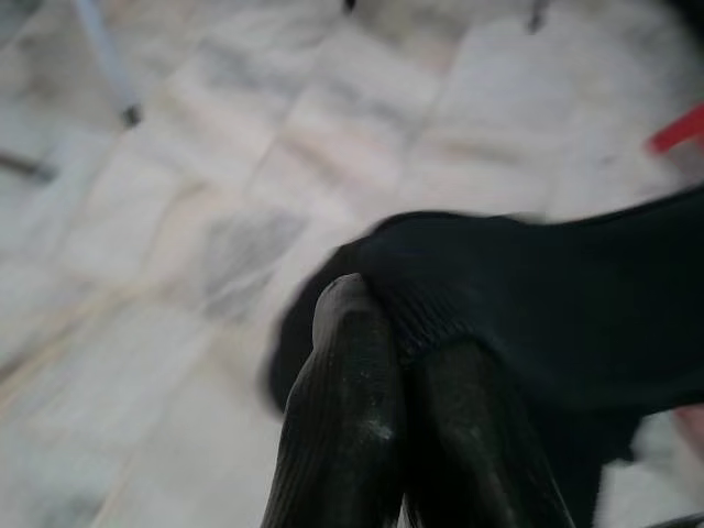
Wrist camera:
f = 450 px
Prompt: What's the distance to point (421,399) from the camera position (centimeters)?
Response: 6.0 cm

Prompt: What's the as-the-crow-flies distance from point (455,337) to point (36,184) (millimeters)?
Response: 892 mm

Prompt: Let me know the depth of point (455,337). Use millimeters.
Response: 65 mm

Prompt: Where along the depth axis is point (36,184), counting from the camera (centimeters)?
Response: 74.6 cm

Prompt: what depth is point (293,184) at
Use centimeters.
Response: 80.5 cm

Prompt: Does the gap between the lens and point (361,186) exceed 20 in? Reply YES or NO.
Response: YES

